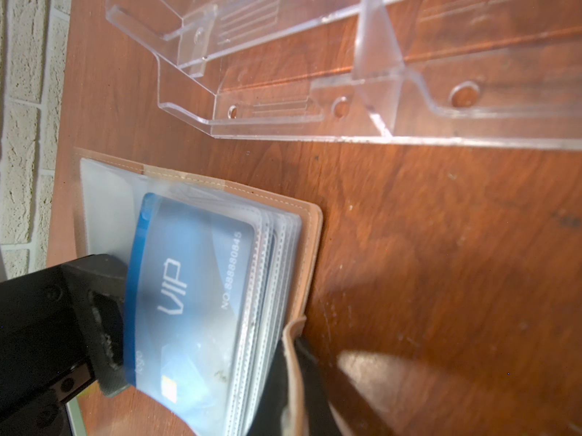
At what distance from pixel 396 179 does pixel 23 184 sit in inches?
25.81

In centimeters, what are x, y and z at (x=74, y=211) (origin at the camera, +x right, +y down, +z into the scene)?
(-28.7, -0.8, 32.7)

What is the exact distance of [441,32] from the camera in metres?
0.067

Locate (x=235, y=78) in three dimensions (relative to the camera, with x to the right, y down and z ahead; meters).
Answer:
(-0.027, -0.065, 0.121)

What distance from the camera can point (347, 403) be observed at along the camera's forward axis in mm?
86

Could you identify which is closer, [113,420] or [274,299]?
[274,299]

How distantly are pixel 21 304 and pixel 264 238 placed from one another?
0.139 m

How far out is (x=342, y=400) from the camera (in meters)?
0.087

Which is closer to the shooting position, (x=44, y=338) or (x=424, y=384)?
(x=424, y=384)

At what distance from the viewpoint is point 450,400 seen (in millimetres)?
67

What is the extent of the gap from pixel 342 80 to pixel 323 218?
0.046m

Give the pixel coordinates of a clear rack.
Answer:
(523, 113)

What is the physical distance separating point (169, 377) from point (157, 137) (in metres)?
0.144

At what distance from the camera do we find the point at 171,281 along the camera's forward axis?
0.101m

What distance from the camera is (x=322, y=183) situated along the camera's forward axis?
3.59 inches

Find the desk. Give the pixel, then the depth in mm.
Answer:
[467,263], 64 mm

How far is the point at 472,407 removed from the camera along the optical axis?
64 millimetres

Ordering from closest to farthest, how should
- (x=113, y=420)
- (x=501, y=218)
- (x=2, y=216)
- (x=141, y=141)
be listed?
(x=501, y=218), (x=141, y=141), (x=113, y=420), (x=2, y=216)

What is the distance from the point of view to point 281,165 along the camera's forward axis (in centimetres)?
10.3

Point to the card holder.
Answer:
[310, 234]
